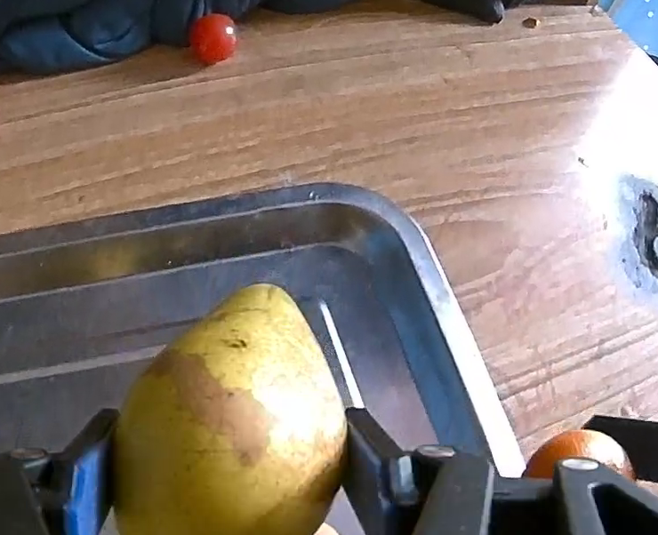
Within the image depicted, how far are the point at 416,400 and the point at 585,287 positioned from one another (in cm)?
9.9

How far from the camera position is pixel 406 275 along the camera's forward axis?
0.251 m

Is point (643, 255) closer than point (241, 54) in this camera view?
Yes

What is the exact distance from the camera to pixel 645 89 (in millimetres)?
367

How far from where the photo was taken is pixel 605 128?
0.338 meters

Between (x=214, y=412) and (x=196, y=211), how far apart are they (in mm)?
140

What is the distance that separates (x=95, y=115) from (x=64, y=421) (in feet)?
0.485

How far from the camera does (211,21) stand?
0.302 m

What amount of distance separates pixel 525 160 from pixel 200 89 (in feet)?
0.532

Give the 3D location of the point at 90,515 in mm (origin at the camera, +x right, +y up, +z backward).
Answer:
(-40, -43, -103)

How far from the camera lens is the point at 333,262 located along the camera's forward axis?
25.9 cm

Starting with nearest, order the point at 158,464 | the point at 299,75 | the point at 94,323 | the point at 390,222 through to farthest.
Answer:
the point at 158,464 < the point at 94,323 < the point at 390,222 < the point at 299,75

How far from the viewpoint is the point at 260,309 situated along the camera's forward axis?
0.147m

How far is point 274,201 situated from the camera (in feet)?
0.837

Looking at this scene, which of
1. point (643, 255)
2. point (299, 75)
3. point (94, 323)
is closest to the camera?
point (94, 323)

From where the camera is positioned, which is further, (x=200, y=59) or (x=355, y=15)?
(x=355, y=15)

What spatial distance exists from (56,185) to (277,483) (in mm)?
195

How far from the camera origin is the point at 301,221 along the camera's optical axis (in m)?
0.258

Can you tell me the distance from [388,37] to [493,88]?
0.064 m

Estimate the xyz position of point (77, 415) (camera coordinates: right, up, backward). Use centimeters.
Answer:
(-8.5, -5.1, -20.9)

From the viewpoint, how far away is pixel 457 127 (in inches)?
12.46

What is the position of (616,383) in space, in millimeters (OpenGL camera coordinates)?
(120, -47, -251)

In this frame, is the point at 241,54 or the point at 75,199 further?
the point at 241,54
